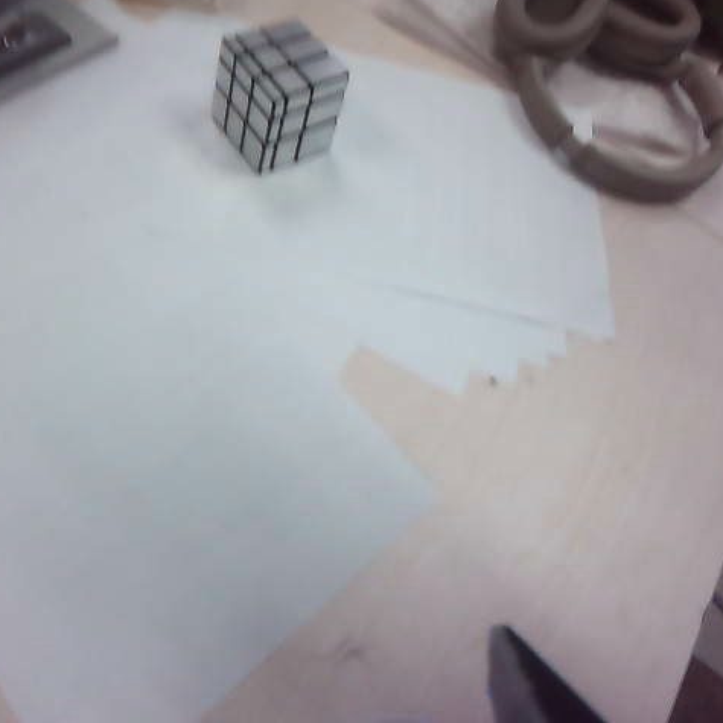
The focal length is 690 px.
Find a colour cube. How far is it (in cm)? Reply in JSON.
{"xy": [279, 95], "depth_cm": 39.8}
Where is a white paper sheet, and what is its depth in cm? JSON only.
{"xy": [124, 460], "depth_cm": 33.4}
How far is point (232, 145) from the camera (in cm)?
45.2
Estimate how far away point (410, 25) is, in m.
0.555
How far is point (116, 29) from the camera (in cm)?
48.4
